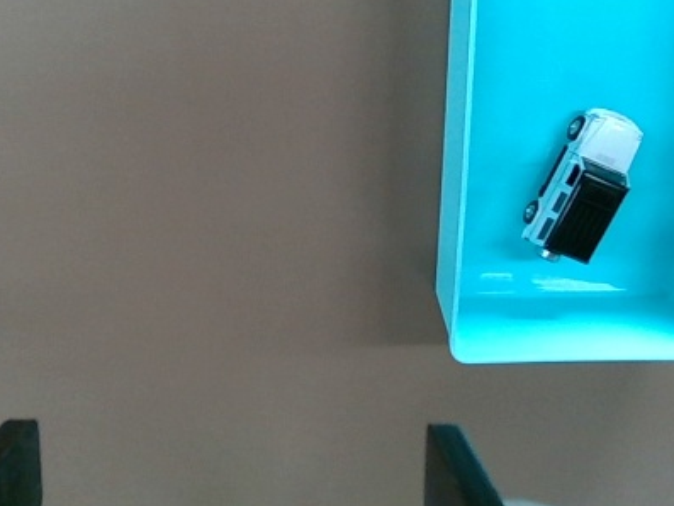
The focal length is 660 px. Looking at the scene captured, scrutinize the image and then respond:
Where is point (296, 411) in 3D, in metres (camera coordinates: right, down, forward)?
(-0.041, 0.153, 0.650)

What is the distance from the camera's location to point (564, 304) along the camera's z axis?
0.621 metres

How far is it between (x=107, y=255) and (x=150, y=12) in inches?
8.56

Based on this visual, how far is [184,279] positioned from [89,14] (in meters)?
0.243

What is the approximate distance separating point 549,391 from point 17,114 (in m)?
0.552

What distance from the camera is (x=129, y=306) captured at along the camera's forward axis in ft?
1.970

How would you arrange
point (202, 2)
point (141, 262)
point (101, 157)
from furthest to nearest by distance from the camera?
point (141, 262) → point (101, 157) → point (202, 2)

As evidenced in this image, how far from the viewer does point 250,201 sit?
1.882 ft

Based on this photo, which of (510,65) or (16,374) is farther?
(16,374)

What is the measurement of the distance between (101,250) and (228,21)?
0.233m

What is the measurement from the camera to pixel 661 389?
67.0 centimetres

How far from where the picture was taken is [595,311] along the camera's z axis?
2.010ft

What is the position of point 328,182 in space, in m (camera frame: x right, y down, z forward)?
(-0.008, -0.062, 0.574)

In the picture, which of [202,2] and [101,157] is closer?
[202,2]

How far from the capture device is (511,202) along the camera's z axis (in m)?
0.594

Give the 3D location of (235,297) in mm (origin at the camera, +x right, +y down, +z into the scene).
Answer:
(-94, 41, 605)

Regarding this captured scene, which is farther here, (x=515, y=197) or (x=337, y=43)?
(x=515, y=197)

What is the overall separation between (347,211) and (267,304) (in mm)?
115

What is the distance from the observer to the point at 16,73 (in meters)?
0.520

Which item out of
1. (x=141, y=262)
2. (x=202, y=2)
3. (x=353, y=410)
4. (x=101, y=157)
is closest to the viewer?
(x=202, y=2)

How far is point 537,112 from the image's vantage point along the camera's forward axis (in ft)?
1.860

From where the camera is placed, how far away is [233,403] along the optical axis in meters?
0.643

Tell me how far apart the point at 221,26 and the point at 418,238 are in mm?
252
